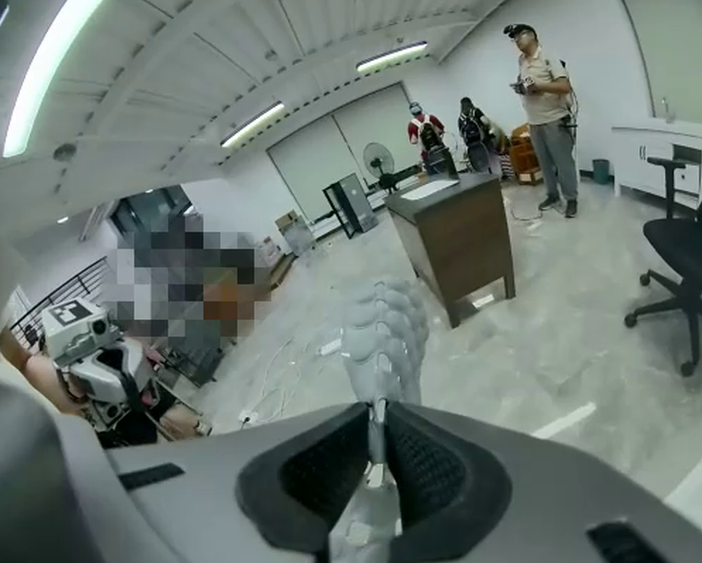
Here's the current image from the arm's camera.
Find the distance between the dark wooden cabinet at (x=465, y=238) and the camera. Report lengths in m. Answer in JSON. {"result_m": 0.945}
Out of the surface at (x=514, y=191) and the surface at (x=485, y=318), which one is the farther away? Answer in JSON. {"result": "surface at (x=514, y=191)"}
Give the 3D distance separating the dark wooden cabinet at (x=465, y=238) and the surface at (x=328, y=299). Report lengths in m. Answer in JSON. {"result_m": 1.727}
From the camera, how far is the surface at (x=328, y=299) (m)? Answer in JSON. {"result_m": 2.417}
